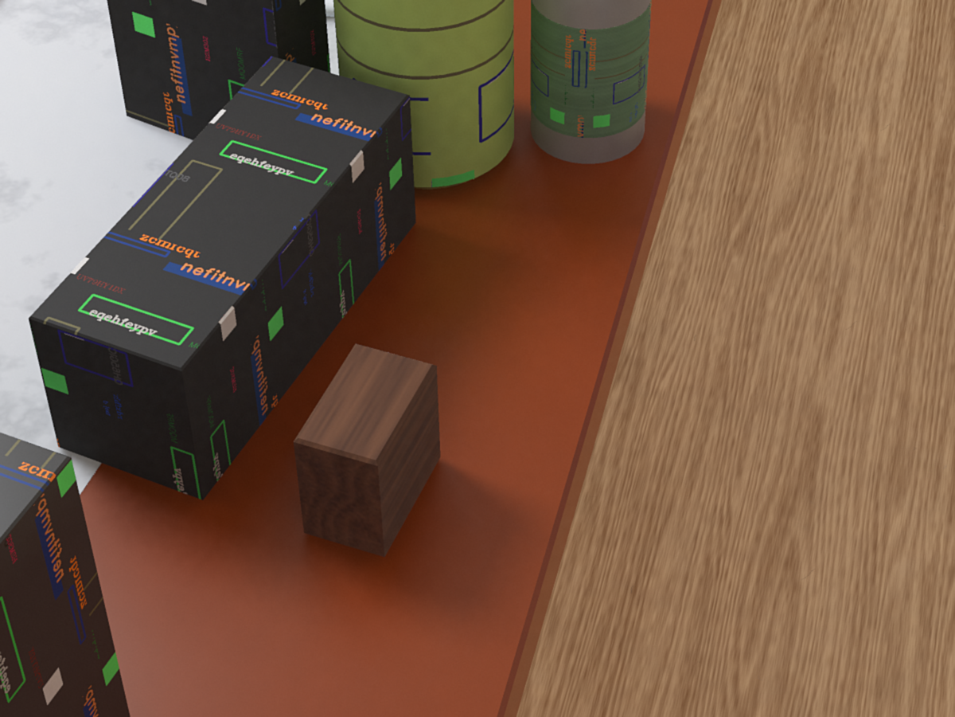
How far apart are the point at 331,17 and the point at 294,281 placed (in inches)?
10.13

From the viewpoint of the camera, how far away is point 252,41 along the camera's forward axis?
0.88 metres

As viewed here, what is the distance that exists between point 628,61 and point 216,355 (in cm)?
25.2

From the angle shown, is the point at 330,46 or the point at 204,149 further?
the point at 330,46

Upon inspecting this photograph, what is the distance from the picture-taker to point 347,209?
0.83 m

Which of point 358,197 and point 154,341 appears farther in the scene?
point 358,197

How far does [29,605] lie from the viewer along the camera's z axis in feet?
1.98

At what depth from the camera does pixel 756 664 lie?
1727mm

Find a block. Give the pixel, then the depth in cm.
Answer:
(368,449), 73.3 cm

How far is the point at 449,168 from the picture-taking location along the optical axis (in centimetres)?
90.7

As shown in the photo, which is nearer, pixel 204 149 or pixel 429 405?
pixel 429 405

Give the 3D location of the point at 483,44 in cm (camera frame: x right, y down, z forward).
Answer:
(0.3, -13.5, 87.0)

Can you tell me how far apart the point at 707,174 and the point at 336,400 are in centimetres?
149.5

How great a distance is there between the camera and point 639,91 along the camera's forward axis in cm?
91.8

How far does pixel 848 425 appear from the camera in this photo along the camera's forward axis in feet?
6.32

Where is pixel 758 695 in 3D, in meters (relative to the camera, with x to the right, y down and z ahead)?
(0.236, 0.283, 1.704)

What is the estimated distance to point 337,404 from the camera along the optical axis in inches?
29.50

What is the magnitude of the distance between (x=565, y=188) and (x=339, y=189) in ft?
0.46
